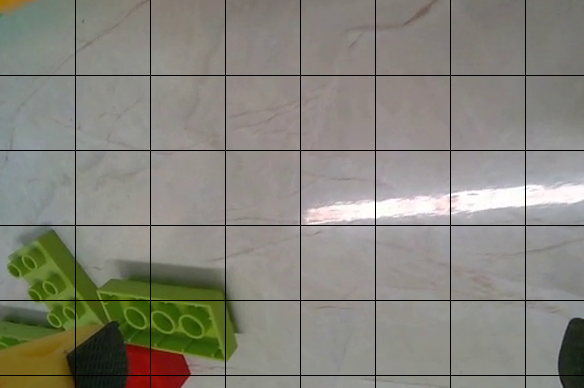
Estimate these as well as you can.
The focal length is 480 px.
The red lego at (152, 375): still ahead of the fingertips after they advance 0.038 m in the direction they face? Yes.
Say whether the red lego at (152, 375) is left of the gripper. Yes.
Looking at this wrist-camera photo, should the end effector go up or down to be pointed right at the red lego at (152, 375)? Down.
